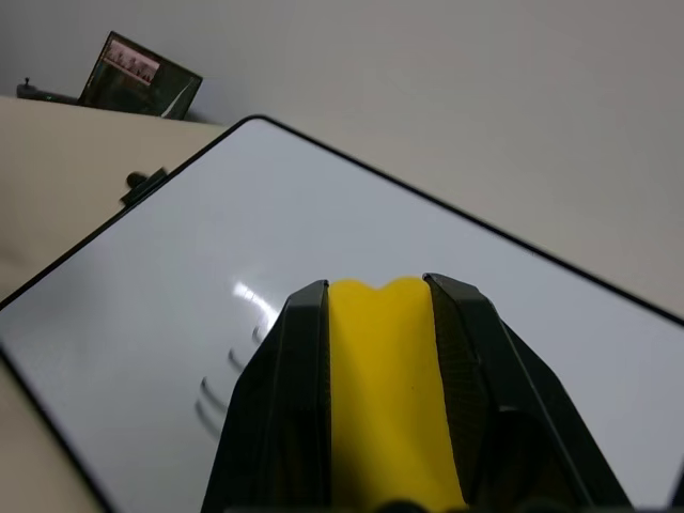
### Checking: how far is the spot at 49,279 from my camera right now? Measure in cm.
19.0 cm.

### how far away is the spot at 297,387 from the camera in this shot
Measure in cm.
6.4 cm.

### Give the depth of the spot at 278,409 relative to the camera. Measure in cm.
6.2 cm.

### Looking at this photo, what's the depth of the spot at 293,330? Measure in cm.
7.6 cm.

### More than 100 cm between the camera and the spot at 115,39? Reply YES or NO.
NO.

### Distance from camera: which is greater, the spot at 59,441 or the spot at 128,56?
The spot at 128,56.

